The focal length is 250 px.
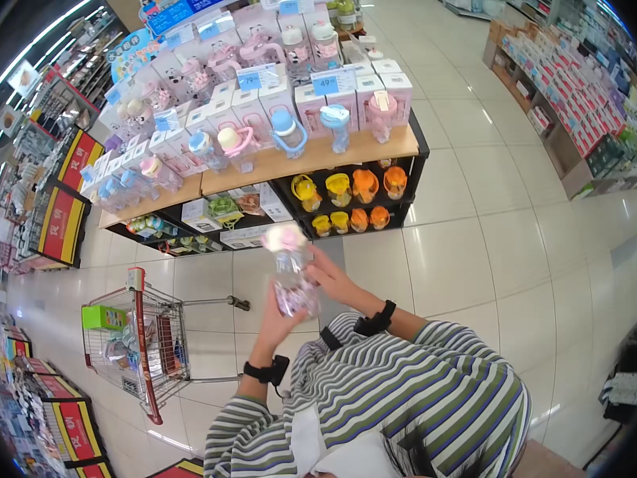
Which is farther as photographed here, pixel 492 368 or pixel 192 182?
pixel 192 182

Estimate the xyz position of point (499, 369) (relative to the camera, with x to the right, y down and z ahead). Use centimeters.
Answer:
(20.2, 14.7, 18.5)

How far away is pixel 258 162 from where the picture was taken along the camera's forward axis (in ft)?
2.784

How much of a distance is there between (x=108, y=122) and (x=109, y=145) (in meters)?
0.325

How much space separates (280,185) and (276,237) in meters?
0.531

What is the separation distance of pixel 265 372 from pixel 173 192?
87.6cm

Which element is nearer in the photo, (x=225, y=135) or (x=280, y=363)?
(x=280, y=363)

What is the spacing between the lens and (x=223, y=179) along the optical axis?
0.888 metres

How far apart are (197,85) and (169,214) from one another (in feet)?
2.091

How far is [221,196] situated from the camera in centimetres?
118.2

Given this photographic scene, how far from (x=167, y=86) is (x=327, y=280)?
1.037 metres

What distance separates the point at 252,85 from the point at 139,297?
2.629ft

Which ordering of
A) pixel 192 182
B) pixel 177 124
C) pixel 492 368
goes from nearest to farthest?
pixel 492 368 → pixel 177 124 → pixel 192 182

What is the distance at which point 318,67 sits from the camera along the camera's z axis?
81.2cm

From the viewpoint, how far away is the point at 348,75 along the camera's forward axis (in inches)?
24.90

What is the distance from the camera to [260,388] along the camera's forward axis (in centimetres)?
41.1

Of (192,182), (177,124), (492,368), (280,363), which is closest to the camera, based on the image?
(492,368)

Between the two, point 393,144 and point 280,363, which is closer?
point 280,363

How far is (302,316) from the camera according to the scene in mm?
437

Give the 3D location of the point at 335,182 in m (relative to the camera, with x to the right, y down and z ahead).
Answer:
(0.076, -0.245, 1.050)

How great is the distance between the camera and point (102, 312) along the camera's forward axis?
883 mm

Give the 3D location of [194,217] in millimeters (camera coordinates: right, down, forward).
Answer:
(-631, -106, 1131)

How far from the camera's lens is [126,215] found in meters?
0.989
